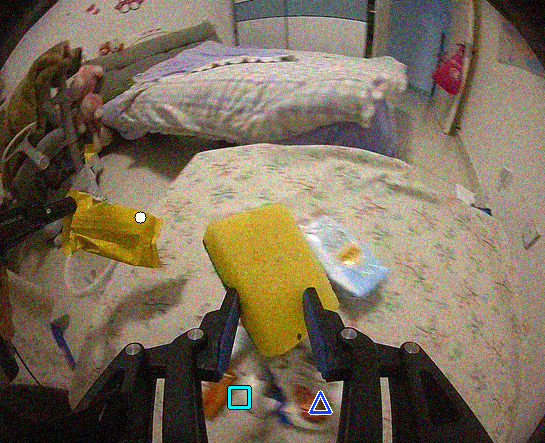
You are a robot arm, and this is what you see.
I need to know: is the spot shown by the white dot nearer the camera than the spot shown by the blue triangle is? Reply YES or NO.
NO.
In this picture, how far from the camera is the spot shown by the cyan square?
The spot shown by the cyan square is at a depth of 15.7 centimetres.
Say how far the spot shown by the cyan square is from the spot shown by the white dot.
distance from the spot shown by the cyan square to the spot shown by the white dot is roughly 20.9 centimetres
